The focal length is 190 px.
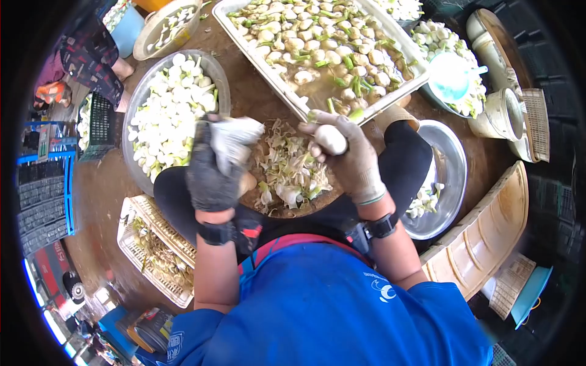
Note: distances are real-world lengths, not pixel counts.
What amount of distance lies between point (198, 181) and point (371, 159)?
237 millimetres

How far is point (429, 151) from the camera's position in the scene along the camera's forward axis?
403 millimetres

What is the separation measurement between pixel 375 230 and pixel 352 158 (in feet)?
0.414

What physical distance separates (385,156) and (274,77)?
36.9cm

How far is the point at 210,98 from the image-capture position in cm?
60.3

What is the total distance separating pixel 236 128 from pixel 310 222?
296 millimetres

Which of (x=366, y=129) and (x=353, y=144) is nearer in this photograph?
(x=353, y=144)

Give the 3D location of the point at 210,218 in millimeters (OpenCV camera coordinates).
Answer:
(-131, 42, 241)

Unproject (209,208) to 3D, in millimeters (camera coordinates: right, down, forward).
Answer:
(-125, 25, 230)

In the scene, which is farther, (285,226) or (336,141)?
(285,226)

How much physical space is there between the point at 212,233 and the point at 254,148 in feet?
2.108

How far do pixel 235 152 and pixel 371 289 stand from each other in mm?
241

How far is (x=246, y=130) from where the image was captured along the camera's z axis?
8.11 inches

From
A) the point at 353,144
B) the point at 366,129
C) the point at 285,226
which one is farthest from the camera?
the point at 366,129

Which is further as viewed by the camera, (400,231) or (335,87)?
(335,87)

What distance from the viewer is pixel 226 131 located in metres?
0.199

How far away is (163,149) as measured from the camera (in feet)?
2.114

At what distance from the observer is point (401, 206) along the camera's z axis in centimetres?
41.9

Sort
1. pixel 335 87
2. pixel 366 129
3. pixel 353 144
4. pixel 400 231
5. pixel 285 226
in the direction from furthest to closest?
pixel 366 129, pixel 335 87, pixel 285 226, pixel 400 231, pixel 353 144

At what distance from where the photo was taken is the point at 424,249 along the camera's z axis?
997 mm

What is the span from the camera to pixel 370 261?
300 mm

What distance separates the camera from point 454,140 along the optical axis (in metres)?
0.673

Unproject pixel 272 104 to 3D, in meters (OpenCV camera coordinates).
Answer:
(-0.137, -0.390, 0.783)
